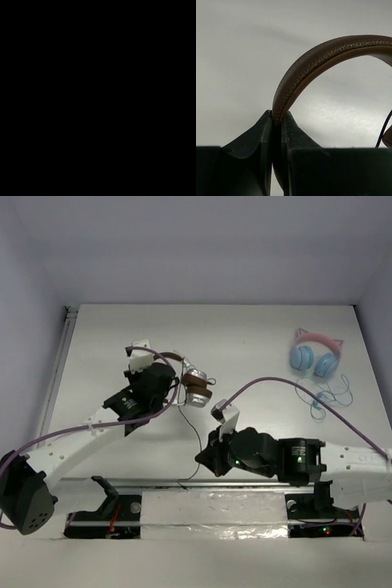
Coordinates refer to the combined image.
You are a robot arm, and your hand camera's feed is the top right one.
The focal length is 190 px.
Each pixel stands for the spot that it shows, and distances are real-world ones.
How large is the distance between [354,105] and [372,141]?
0.069 meters

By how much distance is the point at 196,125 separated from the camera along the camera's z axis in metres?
0.324

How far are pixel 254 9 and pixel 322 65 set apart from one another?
336mm

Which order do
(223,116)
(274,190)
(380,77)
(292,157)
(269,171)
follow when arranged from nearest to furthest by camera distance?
(292,157), (269,171), (274,190), (223,116), (380,77)

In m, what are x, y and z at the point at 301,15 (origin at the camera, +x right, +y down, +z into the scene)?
(0.015, -0.175, 0.400)

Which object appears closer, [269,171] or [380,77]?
[269,171]

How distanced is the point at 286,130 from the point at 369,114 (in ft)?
0.962

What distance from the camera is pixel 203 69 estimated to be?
13.81 inches

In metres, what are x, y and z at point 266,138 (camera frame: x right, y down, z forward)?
(-0.013, 0.019, 0.091)

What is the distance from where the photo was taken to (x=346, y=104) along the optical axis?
358 millimetres

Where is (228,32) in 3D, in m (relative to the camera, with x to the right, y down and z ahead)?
(-0.132, -0.131, 0.375)

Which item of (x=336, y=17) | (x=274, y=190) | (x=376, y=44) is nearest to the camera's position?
(x=376, y=44)

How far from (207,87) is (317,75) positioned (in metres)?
0.282

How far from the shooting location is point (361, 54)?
4.91 inches

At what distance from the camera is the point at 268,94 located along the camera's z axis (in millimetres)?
350

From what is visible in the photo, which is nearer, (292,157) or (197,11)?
(292,157)

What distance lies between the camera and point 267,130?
101 mm

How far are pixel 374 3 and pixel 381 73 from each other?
0.167 metres

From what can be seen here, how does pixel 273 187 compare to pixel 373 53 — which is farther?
pixel 273 187

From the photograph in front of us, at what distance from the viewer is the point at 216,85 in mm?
345

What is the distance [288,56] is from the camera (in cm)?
37.3

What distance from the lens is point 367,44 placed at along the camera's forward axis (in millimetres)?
121

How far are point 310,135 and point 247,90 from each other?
13.9cm
